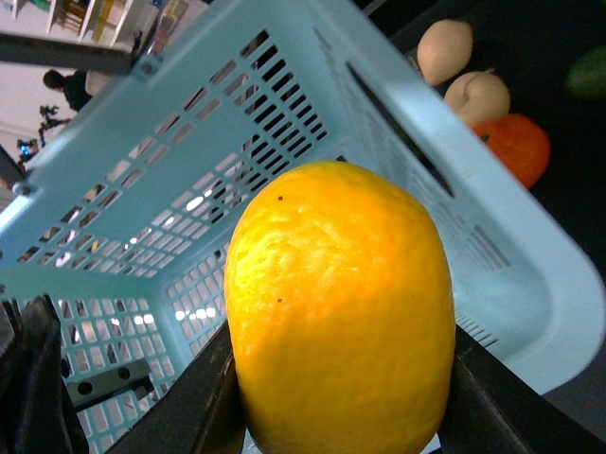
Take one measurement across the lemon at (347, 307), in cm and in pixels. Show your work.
Actual size ≈ 4.5 cm
Endpoints: (225, 307), (453, 307)
Size in pixels = 453 − 225 = 228 px
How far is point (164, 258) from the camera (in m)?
0.421
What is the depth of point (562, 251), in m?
0.150
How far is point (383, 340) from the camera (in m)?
0.067
